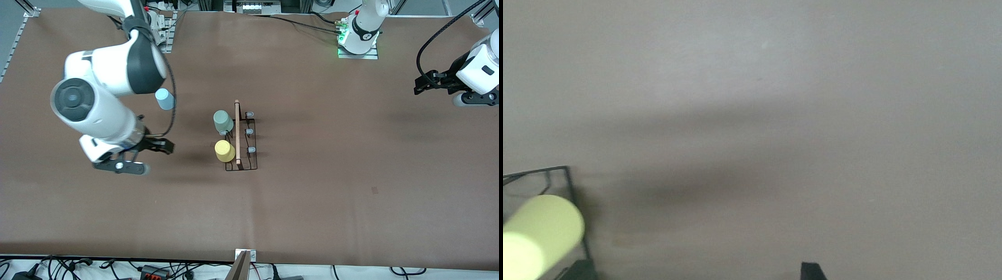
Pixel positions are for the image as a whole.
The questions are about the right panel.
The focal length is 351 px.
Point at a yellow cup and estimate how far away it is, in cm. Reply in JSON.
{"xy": [533, 240], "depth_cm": 33.2}
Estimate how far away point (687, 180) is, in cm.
48.1
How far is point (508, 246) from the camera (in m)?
0.325
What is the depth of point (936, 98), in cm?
47.1
